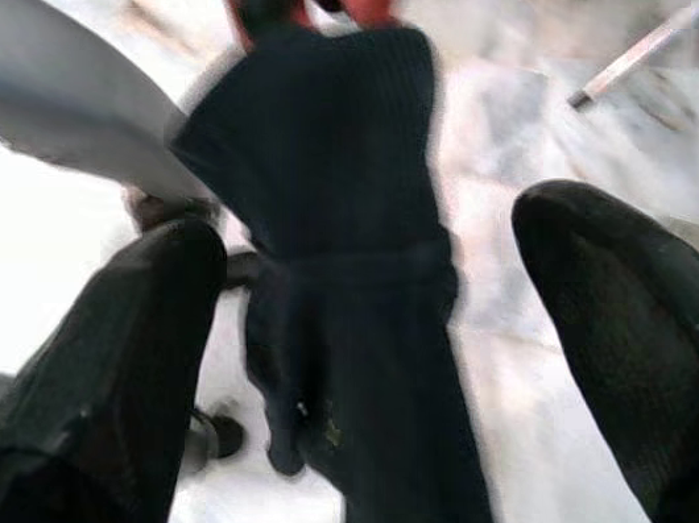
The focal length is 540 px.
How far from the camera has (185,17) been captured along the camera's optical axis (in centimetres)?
97.1

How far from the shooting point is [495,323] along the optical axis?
33.79 inches

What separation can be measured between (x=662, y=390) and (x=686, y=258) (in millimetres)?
17

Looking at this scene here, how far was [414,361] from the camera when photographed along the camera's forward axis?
3.95 inches

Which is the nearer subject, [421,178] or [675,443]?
[675,443]

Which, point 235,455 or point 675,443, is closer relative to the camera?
point 675,443

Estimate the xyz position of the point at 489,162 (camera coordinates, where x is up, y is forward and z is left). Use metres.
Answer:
(0.172, 0.940, -0.244)

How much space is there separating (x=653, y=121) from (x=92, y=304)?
1108 millimetres

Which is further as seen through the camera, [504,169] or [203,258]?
[504,169]

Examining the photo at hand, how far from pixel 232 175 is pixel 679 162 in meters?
1.046

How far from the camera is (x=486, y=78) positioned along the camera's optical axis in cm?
99.0

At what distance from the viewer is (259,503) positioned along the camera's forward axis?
0.752 metres

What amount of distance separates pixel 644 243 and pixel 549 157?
0.943 metres

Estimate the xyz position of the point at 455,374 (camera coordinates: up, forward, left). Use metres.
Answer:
(-0.022, 0.103, -0.021)

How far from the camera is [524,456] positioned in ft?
2.625

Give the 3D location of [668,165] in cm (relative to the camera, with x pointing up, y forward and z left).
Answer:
(16.8, 95.1, -55.6)

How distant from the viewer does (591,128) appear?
38.05 inches

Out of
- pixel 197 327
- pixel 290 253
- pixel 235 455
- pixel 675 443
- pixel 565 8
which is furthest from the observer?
pixel 565 8

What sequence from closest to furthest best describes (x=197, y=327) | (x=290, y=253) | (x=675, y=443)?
(x=675, y=443)
(x=197, y=327)
(x=290, y=253)

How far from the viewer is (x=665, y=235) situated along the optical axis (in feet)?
0.242

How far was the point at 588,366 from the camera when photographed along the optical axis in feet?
0.269

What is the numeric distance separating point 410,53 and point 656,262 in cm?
5.3
